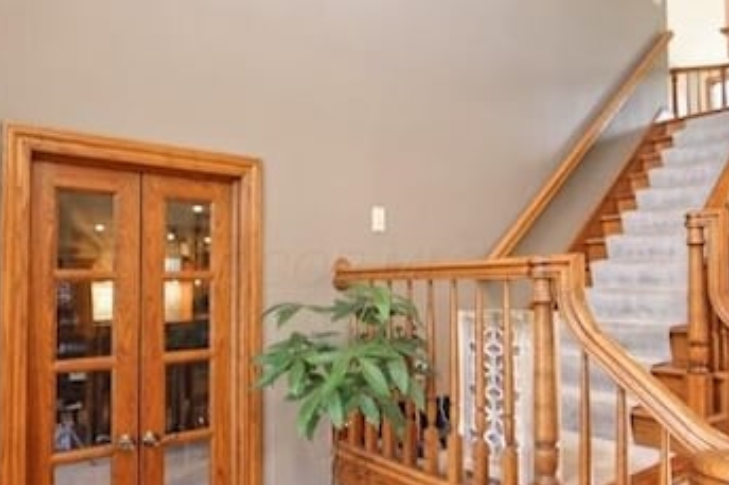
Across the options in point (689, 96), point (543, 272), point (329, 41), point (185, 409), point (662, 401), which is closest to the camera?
point (662, 401)

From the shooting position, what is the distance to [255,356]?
242 centimetres

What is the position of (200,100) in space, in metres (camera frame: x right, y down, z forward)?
(-0.71, -0.60, 2.49)

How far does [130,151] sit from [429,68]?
1796mm

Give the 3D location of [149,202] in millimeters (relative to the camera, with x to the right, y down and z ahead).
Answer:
(-896, -163, 2393)

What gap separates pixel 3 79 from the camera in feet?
6.62

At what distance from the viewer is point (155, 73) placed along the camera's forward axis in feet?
7.79

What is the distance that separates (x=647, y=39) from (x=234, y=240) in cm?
407

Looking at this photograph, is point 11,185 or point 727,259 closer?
point 11,185

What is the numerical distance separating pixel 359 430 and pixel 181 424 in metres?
0.79

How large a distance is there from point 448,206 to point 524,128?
92cm

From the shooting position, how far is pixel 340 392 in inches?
81.8

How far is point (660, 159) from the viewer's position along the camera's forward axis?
447cm

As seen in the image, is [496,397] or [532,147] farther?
[532,147]

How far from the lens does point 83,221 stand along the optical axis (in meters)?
2.25

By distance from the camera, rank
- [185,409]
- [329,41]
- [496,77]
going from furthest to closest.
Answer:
[496,77] > [329,41] > [185,409]

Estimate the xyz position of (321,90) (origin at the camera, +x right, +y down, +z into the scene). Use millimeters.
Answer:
(-218, -742, 2876)

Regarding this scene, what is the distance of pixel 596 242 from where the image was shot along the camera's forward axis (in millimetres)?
4109

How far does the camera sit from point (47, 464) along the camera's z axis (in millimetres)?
2096

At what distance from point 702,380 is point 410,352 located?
140cm

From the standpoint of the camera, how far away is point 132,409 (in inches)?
90.9

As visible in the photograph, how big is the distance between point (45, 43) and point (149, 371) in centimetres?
131

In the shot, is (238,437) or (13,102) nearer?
(13,102)
